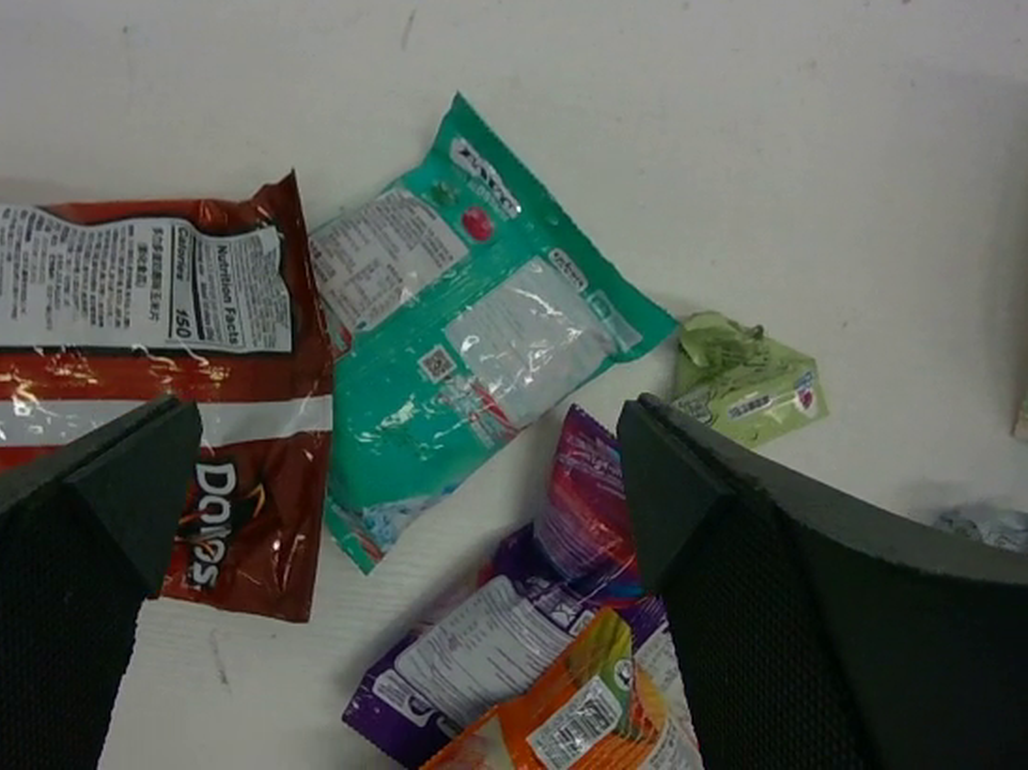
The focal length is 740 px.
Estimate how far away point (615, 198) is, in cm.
35.7
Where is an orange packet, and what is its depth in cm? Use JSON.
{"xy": [596, 712], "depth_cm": 27.5}
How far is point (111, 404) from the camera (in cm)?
24.3
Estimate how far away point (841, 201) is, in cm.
37.7
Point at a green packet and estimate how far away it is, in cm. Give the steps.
Location: (474, 308)
Opposite edges: (316, 232), (511, 438)
Size in pixels = √((511 − 316)² + (438 − 232)²) = 284 px
True size ≈ 12.1 cm
Depth = focal length × true size ÷ size in pixels = 740 × 12.1 ÷ 284 = 31.5 cm
